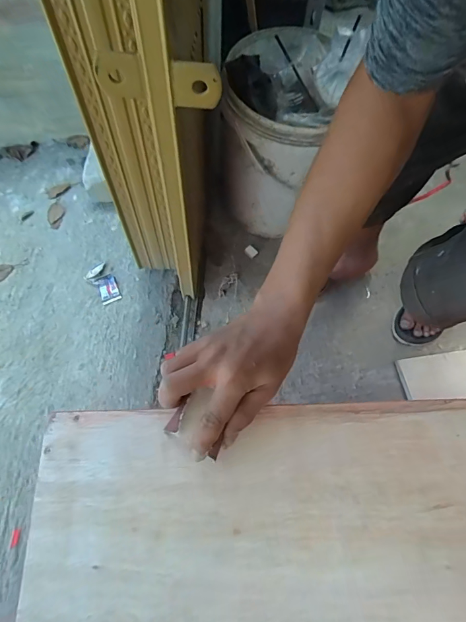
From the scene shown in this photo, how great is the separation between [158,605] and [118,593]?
35 mm

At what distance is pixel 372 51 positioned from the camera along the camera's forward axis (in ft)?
0.955

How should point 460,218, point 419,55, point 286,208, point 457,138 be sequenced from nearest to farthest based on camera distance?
point 419,55 < point 457,138 < point 286,208 < point 460,218

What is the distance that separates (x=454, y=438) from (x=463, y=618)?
0.149m

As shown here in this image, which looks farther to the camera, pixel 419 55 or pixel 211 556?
pixel 211 556

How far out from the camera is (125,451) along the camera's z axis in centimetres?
35.7

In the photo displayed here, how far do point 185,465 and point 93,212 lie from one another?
3.020ft

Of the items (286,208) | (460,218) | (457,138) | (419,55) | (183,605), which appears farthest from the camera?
(460,218)

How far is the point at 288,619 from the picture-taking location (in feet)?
1.030

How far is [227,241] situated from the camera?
3.219 ft

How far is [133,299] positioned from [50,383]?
0.277 meters

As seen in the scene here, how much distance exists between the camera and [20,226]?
109.4 centimetres

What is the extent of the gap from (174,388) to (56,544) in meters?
0.168

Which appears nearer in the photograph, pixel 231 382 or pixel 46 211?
pixel 231 382

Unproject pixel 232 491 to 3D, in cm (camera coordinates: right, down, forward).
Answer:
(-0.1, 16.9, 34.7)

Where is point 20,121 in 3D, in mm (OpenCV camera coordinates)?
(-662, -590, 1152)

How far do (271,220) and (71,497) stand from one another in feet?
2.340

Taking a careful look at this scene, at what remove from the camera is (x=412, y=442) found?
0.375 m

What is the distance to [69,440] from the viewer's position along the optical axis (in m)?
0.357

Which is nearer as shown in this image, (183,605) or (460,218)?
(183,605)

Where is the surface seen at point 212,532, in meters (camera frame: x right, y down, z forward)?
(-0.018, 0.199, 0.334)

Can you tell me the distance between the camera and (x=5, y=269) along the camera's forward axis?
103.1cm

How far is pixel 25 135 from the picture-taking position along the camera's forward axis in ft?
3.916
